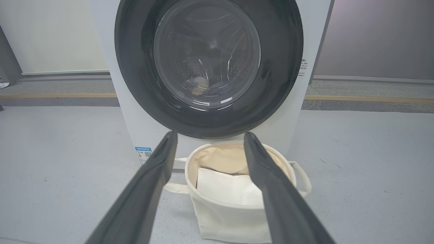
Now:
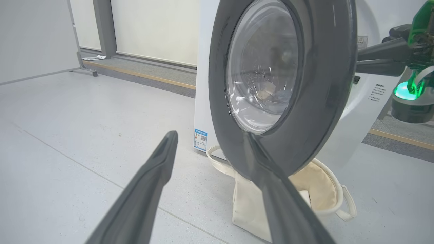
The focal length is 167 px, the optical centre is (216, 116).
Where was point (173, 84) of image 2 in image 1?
[104, 98]
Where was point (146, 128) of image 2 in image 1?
[79, 161]
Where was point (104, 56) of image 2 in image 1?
[7, 83]
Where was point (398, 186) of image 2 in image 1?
[337, 140]
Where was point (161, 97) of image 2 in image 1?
[92, 116]
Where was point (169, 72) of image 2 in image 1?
[95, 84]
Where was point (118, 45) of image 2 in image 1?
[22, 66]
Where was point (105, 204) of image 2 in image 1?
out of view
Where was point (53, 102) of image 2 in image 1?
out of view
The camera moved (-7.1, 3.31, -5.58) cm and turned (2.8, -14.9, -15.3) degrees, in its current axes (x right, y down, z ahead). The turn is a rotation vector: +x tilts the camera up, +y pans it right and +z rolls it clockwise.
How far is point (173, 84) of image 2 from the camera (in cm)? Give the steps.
Same point in image 1: (104, 98)
Lens distortion: small
With the camera's turn undone = (104, 98) rotated by (-2.8, 14.9, 15.3) degrees = (165, 88)
Disparity in x = 165 - 173 = -8 px, too small to triangulate
Depth by eye ~ 152.5 cm
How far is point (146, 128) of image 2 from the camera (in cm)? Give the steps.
Same point in image 1: (79, 161)
Lens distortion: too large to triangulate
Depth by eye ~ 101.0 cm
